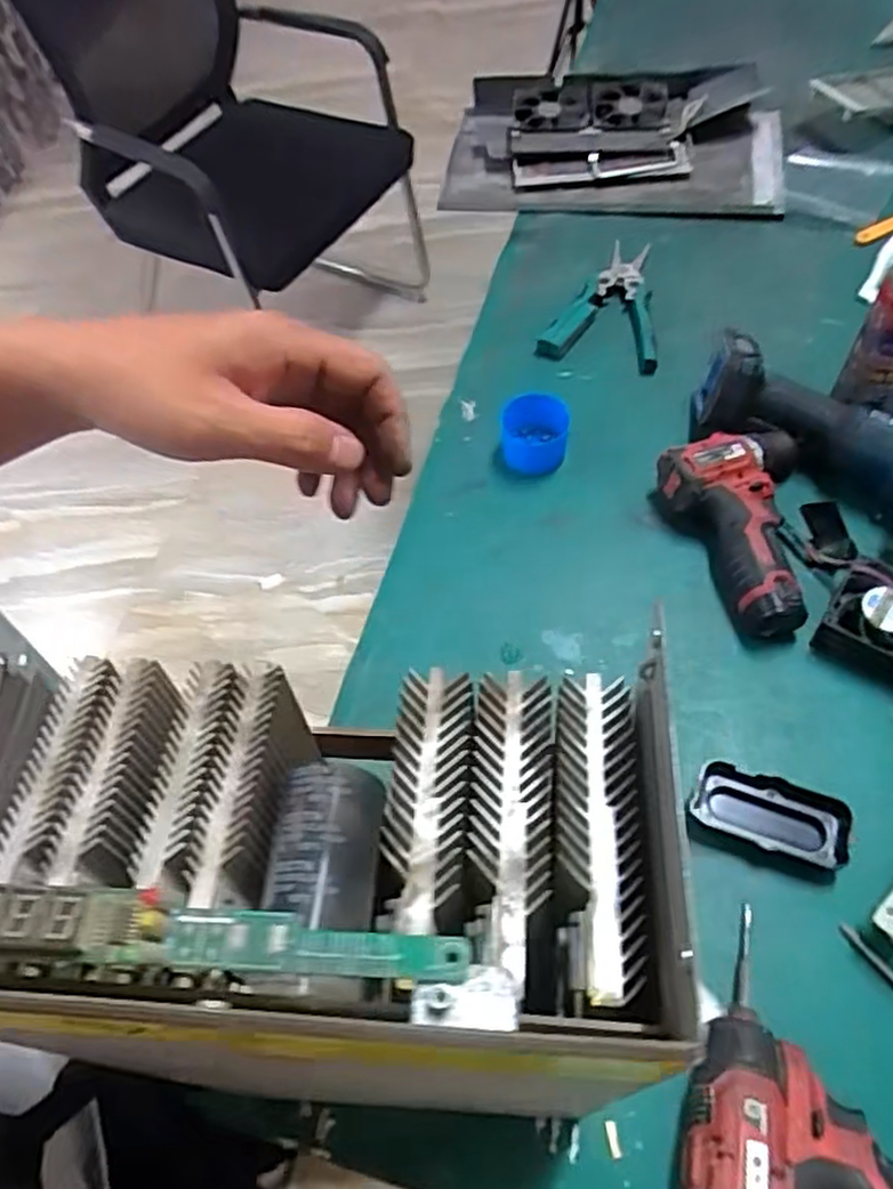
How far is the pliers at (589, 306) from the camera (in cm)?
88.3
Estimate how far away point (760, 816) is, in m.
0.585
